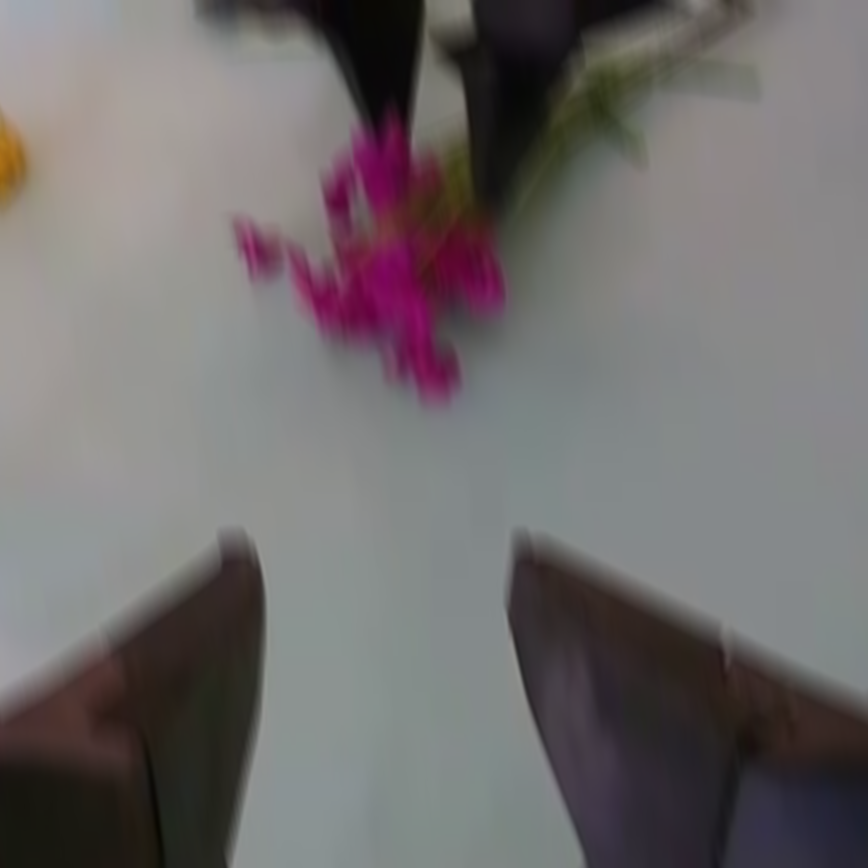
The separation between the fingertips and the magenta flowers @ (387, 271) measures 23 cm.
